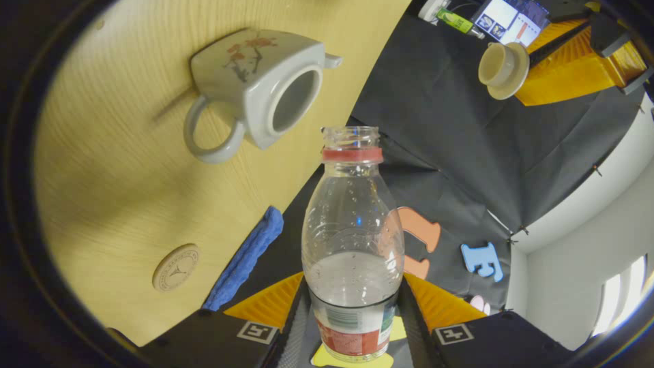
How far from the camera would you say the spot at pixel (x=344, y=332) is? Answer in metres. 0.107 metres.
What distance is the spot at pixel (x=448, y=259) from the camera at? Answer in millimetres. 688 millimetres.
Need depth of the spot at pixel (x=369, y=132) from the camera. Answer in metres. 0.104 metres.
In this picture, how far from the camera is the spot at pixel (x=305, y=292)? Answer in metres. 0.119 metres.
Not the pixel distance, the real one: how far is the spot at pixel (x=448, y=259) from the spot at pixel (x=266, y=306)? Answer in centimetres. 79.3 centimetres.
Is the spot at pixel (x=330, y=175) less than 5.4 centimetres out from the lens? No.
